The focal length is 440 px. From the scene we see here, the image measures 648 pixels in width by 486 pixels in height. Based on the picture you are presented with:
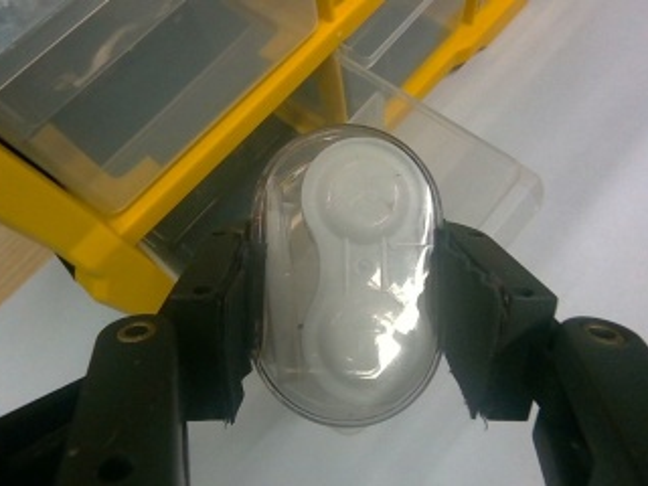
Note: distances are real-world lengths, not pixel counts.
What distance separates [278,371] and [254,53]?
0.398 ft

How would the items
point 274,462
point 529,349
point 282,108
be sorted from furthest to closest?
point 282,108 > point 274,462 > point 529,349

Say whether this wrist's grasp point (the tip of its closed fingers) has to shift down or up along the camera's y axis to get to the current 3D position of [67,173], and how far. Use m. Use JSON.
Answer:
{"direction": "up", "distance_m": 0.029}

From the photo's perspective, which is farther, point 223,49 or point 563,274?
point 563,274

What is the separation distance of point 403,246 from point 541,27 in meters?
0.293

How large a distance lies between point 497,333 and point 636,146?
0.262m

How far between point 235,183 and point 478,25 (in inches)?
7.34

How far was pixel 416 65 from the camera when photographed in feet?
0.897

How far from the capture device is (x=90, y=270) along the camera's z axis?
14.7 cm

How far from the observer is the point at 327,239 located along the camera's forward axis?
0.315 feet

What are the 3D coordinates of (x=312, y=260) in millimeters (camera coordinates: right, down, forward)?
(-3, 4, 96)

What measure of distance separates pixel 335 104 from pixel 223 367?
179 mm

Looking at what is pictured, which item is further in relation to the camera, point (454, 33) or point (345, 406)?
point (454, 33)

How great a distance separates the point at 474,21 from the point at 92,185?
0.257 meters

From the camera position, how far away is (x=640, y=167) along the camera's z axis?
0.267 metres

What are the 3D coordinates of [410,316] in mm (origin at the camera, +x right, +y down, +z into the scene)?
(19, 16, 97)

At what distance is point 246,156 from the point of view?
0.280 metres

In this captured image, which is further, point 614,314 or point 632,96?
point 632,96

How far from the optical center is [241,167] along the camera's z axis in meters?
0.281

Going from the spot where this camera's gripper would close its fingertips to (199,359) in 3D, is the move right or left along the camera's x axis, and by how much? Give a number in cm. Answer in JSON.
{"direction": "left", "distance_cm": 2.6}

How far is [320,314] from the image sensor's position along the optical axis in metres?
0.094

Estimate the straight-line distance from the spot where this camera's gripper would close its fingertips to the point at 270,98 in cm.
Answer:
9.3

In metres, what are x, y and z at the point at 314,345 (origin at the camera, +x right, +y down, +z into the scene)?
(-0.002, 0.022, 0.093)

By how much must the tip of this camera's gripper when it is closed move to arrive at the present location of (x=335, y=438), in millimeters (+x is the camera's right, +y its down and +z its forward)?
(1, 96, 117)

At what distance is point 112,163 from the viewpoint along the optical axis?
0.144m

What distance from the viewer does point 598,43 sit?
11.86 inches

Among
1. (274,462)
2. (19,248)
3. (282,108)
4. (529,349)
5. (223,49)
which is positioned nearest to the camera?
(529,349)
